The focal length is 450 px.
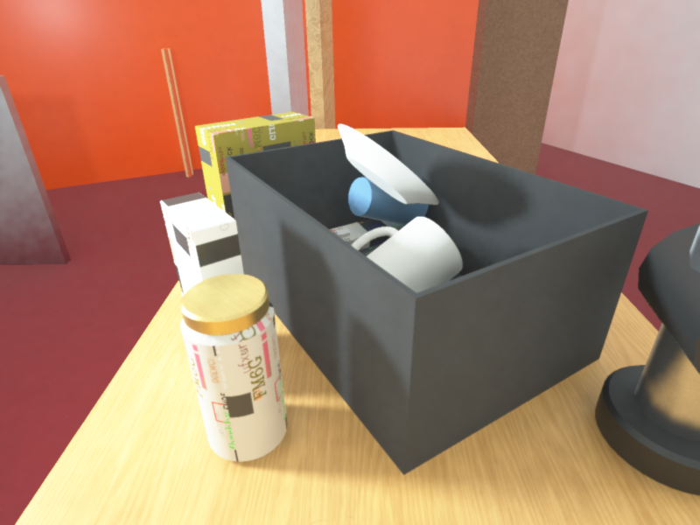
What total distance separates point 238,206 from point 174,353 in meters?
0.195

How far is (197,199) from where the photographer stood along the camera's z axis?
1.356ft

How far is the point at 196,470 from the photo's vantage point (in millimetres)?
367

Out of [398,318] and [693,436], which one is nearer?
[398,318]

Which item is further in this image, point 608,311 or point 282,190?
point 282,190

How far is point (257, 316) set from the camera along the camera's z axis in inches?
12.47

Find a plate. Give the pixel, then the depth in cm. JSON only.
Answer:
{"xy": [384, 169], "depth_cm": 47.7}

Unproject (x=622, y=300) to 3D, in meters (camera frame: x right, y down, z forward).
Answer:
(0.348, 0.049, 0.571)

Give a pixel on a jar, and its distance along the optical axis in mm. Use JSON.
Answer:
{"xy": [235, 364], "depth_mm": 318}

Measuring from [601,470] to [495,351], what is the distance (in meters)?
0.131

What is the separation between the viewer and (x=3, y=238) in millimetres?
2334

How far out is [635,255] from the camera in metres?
2.402

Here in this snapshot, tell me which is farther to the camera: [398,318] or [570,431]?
[570,431]

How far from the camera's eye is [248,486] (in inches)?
13.90

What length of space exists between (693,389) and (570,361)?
11.8cm

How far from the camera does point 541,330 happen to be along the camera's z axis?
0.381 m

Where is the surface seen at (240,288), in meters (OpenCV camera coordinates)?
(-0.082, 0.019, 0.335)

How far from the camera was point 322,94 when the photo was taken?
1.439 meters

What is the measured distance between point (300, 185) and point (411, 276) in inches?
10.38
